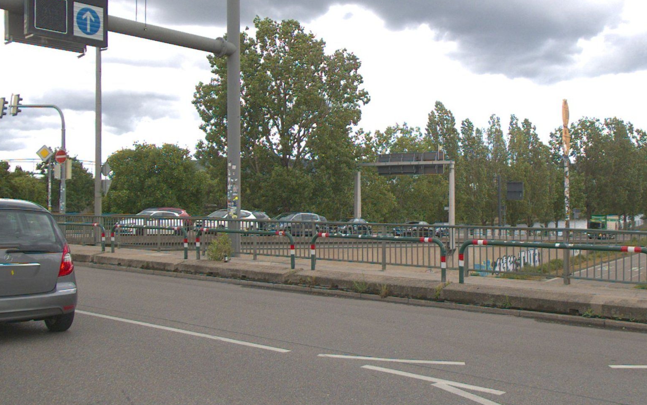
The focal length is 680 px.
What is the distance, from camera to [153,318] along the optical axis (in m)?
9.72

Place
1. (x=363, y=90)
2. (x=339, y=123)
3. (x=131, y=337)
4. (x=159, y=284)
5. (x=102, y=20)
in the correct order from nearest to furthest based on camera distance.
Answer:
(x=131, y=337)
(x=159, y=284)
(x=102, y=20)
(x=339, y=123)
(x=363, y=90)

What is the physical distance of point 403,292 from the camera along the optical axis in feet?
37.2

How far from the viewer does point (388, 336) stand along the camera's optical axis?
27.1 feet

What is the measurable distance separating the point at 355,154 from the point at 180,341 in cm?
5727

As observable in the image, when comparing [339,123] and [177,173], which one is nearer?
[177,173]

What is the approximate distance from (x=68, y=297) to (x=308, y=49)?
6014cm

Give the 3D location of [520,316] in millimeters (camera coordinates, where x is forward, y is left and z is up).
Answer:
(9827, -2866, -1581)

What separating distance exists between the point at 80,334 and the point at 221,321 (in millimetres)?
1973

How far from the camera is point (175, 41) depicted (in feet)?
57.7

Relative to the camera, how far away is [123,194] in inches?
2055

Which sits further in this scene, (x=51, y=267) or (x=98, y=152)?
(x=98, y=152)

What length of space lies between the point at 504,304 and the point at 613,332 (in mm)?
1878

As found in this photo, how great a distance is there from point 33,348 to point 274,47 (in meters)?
61.8

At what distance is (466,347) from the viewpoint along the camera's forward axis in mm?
7600

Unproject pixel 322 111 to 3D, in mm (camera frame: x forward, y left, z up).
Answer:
(62662, 130, 7950)

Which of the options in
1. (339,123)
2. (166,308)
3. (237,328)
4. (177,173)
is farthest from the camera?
(339,123)

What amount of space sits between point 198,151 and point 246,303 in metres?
56.5

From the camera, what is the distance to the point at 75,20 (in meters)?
15.1

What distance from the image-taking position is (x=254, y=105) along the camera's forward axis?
2357 inches

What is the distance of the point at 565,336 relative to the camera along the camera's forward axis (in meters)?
8.33

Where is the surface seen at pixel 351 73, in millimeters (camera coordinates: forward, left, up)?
(69825, -2865, 12712)

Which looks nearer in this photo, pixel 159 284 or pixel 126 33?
pixel 159 284
